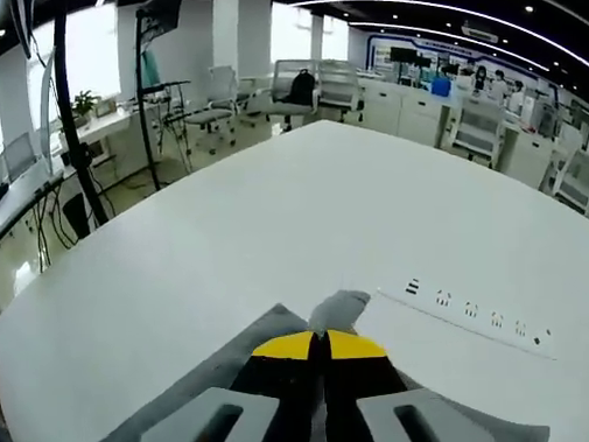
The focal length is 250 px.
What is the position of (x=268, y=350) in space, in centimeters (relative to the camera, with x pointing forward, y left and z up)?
(9.3, 1.1, -5.4)

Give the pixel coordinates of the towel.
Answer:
(337, 307)

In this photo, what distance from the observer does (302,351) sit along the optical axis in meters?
0.092

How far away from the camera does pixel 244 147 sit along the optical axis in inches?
100.28

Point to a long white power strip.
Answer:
(475, 317)

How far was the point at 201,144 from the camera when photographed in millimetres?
2729

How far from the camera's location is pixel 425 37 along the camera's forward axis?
4241 millimetres

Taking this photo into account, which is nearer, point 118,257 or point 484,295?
point 484,295

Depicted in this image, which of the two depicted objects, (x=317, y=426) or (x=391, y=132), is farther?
(x=391, y=132)

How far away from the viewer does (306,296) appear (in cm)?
26.8

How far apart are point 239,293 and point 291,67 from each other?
2720mm

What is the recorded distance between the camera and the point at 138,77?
1069 mm

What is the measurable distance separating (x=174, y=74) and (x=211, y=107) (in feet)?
6.050

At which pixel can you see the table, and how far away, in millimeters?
[277, 207], 409 millimeters

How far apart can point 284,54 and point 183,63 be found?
2.177 m

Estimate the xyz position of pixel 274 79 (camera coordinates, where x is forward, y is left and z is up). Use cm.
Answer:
(238.5, 24.0, 154.5)

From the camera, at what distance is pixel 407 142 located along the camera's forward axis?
2.297ft

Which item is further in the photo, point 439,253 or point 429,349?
point 439,253

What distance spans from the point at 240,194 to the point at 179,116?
255.8 centimetres

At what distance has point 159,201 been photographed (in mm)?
433
